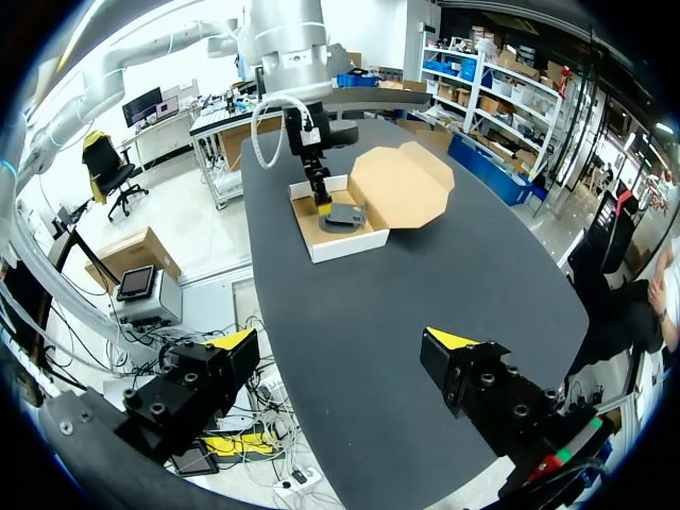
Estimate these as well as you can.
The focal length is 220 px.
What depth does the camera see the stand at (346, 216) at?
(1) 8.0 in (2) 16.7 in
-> (2)
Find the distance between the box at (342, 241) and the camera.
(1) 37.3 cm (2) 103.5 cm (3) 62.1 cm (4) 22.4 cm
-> (1)
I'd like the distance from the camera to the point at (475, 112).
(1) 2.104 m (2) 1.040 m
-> (1)
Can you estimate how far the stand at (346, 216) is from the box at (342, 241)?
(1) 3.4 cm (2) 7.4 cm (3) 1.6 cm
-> (2)
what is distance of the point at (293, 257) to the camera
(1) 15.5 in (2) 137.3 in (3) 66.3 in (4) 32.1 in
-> (1)
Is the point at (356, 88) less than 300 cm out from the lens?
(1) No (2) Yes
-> (2)
